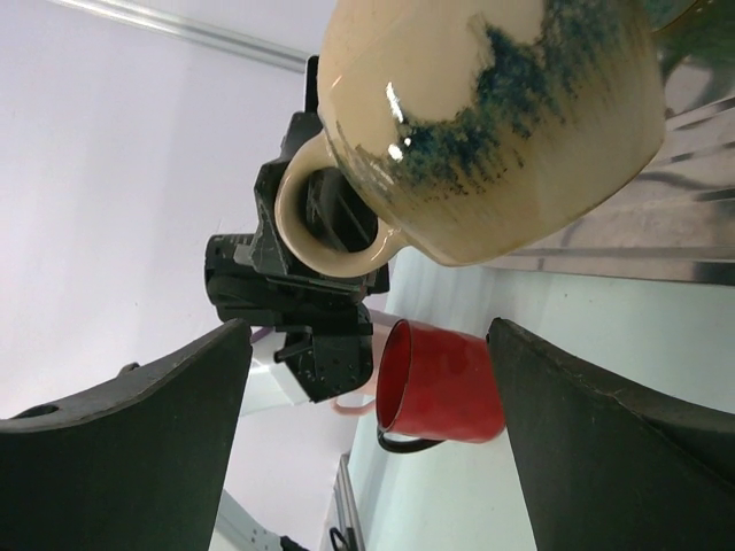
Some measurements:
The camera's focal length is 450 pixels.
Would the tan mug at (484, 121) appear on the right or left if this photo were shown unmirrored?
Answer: right
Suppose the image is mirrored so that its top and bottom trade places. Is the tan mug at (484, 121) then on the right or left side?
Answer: right
